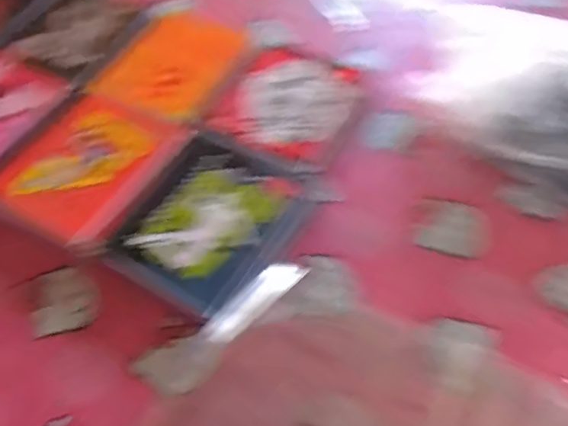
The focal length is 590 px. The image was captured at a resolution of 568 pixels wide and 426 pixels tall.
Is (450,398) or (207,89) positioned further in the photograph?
(207,89)

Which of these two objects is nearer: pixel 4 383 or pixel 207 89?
pixel 4 383

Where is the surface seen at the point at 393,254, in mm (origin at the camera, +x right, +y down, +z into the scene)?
(122, 48, 676)

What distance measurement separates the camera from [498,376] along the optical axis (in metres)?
0.56

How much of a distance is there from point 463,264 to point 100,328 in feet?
1.33

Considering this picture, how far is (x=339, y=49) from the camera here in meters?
0.92

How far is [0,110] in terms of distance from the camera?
2.520ft

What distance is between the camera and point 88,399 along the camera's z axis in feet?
1.75

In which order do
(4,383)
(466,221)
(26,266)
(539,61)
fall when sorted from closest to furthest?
(4,383), (26,266), (466,221), (539,61)

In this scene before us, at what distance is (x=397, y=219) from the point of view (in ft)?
2.28

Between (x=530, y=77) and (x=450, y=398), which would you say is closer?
(x=450, y=398)

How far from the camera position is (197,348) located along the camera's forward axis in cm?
56.6

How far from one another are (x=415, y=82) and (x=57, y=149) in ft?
1.52

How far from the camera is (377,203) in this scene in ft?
2.29

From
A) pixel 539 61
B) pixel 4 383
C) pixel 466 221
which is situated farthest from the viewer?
pixel 539 61

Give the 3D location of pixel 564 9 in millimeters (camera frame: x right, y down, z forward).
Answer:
(438, -317, 1016)

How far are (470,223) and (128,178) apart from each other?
397 millimetres

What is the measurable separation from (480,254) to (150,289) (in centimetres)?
37.0

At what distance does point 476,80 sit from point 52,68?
0.57 m

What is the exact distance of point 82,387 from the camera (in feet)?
1.78

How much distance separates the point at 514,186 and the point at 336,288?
0.25m

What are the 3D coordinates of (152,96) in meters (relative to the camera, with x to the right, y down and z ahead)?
(-0.171, -0.149, 0.761)

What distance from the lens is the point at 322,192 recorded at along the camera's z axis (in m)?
0.69
